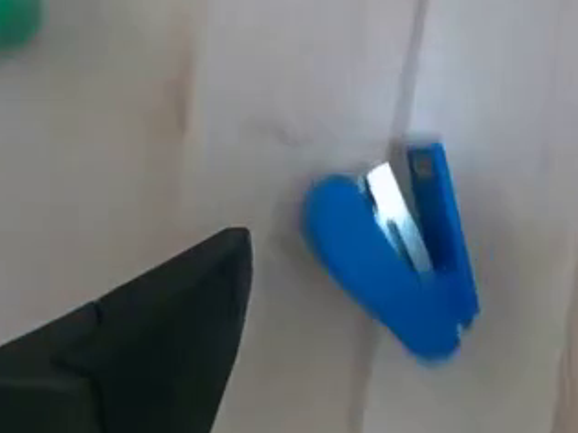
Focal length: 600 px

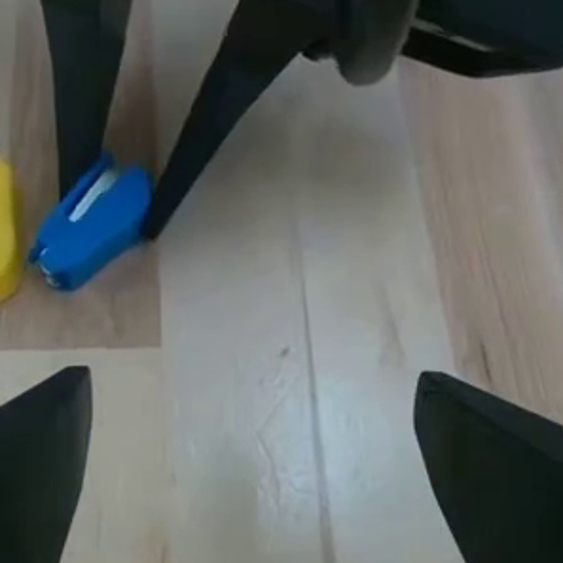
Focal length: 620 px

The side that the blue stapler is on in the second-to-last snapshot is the right.
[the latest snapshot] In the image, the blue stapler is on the left.
